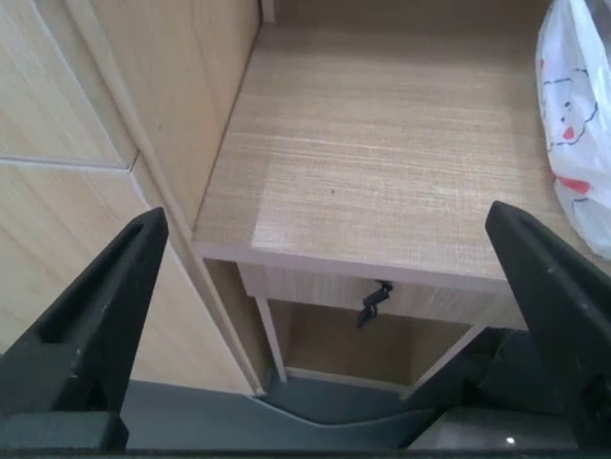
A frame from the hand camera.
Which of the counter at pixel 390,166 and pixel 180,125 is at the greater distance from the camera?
the counter at pixel 390,166
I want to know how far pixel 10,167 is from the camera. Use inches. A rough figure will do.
10 inches
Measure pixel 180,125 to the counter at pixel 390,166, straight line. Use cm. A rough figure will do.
19 centimeters
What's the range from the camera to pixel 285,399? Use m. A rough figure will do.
0.88 meters
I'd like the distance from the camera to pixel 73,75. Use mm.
184 millimeters
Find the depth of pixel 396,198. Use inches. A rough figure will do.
14 inches
